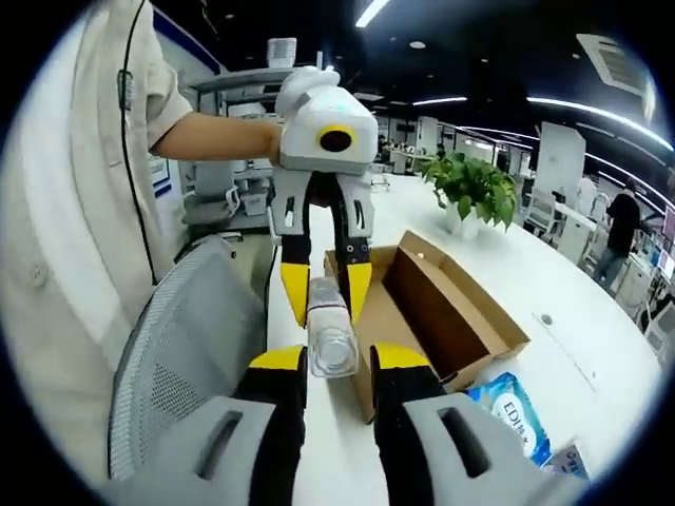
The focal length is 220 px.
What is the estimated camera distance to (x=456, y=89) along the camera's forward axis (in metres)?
3.500

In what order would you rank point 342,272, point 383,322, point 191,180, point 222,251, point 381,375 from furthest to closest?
point 191,180 > point 383,322 > point 222,251 > point 342,272 > point 381,375

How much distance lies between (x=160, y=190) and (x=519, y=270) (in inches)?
97.62

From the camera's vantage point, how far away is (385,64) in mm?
3077

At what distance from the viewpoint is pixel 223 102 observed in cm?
273.1

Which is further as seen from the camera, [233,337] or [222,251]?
[222,251]

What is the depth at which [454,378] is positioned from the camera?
0.614 feet

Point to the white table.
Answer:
(591, 316)

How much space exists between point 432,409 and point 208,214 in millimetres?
2226

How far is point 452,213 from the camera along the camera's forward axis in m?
0.713

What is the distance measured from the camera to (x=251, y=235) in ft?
8.209

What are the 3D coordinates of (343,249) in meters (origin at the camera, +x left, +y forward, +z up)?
(-0.004, 0.176, 0.000)

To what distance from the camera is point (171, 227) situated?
1738 mm

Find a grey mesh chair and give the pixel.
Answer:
(179,357)

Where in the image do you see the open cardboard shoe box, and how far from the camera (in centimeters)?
[438, 305], 31.5 centimeters

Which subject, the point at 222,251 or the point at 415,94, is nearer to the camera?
the point at 222,251

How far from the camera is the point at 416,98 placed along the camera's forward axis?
4.859 m

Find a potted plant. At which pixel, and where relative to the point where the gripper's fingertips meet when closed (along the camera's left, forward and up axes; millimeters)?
(475, 186), offset (-420, 457, 254)

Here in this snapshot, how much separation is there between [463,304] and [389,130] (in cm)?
685.3

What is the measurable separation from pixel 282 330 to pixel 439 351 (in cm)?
26.0

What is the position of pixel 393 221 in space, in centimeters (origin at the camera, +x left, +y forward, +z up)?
(-20.8, 81.2, 10.2)
